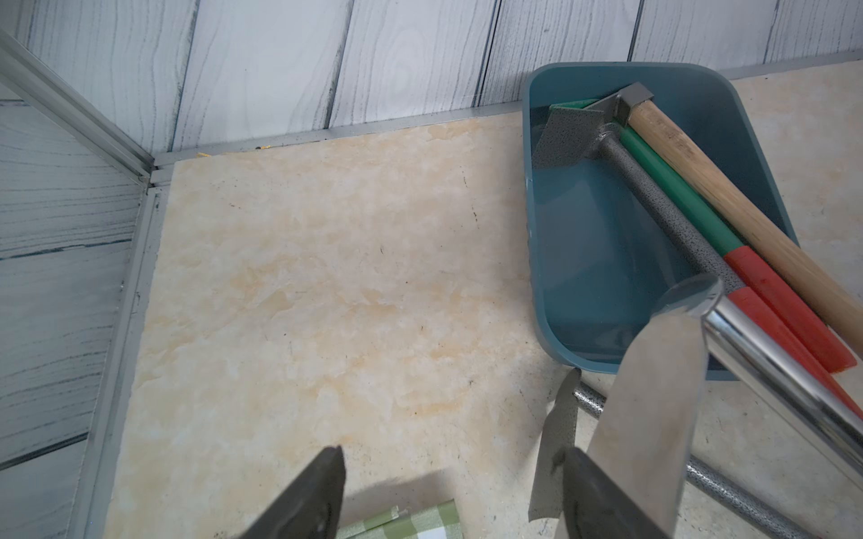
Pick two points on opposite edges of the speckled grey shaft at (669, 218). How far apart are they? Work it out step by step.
Actual size: about 19.1 cm
Opposite edges: (601, 141), (733, 291)
Size in the image = sqrt((733 - 601)^2 + (291 - 141)^2) = 200 px
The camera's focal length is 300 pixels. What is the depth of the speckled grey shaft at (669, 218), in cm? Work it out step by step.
Depth = focal length * actual size / size in the image = 300 * 19.1 / 200 = 28.6 cm
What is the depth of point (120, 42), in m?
0.34
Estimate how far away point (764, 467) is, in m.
0.28
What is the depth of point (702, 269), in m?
0.27
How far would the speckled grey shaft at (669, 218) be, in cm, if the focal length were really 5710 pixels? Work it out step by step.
Depth = focal length * actual size / size in the image = 5710 * 19.1 / 200 = 545.3 cm
